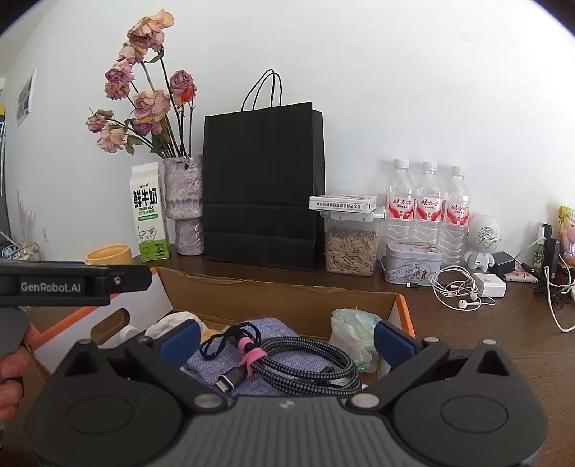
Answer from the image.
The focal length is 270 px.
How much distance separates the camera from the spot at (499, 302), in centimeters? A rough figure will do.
36 centimeters from the camera.
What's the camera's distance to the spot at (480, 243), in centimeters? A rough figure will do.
It's roughly 44 centimeters from the lens.
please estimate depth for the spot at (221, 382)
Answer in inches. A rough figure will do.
Estimated at 6 inches.
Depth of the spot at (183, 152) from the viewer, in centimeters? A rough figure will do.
53 centimeters or so.
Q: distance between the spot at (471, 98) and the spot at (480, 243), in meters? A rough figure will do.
Around 0.32 meters.
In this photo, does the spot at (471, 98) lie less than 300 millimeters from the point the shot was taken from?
nope
